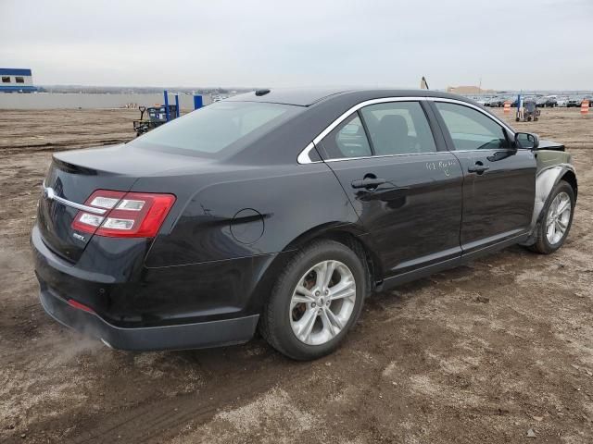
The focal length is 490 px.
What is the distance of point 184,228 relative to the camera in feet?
7.80

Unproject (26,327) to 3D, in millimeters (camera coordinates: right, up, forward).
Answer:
(-1875, -737, 3412)

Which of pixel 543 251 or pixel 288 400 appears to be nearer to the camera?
pixel 288 400

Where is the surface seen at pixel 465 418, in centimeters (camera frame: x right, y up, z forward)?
(86, -100, 251)

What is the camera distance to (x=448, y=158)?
370 centimetres

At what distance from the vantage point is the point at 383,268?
3.30 metres

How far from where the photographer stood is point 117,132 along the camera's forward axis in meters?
20.2

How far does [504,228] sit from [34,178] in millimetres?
8433

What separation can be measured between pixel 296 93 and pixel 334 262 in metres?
1.26

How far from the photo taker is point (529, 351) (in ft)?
10.4

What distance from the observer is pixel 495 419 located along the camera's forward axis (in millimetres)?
2502

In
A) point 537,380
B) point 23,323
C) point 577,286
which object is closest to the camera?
point 537,380

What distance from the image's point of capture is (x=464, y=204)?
12.4 feet

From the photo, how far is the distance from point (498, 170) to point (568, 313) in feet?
4.04

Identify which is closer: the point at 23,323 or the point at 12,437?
the point at 12,437

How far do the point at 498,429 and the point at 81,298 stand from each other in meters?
2.18

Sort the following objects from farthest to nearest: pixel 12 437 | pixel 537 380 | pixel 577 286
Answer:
1. pixel 577 286
2. pixel 537 380
3. pixel 12 437

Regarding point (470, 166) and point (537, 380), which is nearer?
point (537, 380)

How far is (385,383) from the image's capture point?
2.81 metres

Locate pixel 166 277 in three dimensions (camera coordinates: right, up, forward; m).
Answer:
(-0.63, -0.27, 2.39)

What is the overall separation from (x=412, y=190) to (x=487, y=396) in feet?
4.49

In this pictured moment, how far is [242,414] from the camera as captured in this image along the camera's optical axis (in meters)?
2.53

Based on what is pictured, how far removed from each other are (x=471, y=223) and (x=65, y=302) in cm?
294
